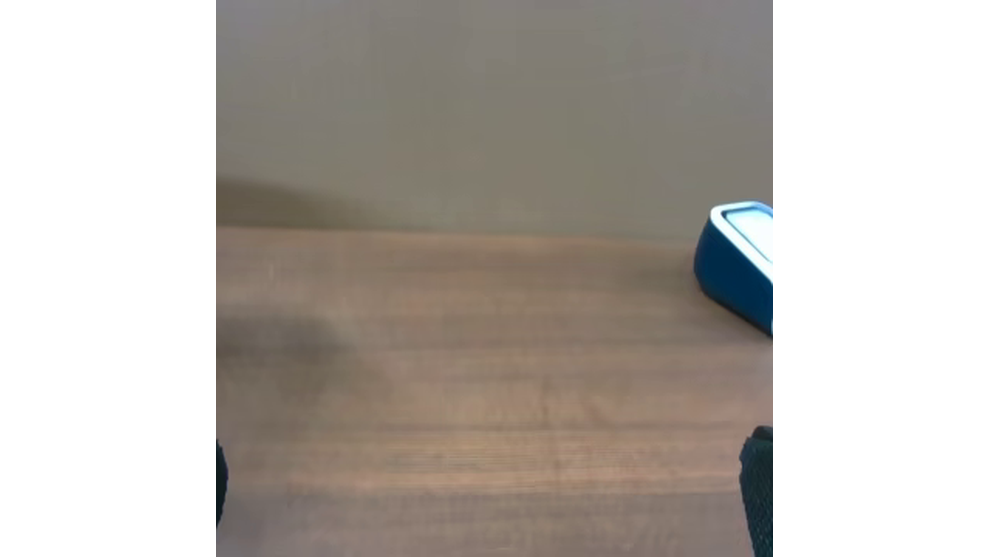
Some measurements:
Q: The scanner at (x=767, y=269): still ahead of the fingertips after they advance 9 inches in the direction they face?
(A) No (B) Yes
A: (B)
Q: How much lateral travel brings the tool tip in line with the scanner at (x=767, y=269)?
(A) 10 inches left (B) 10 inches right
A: (B)
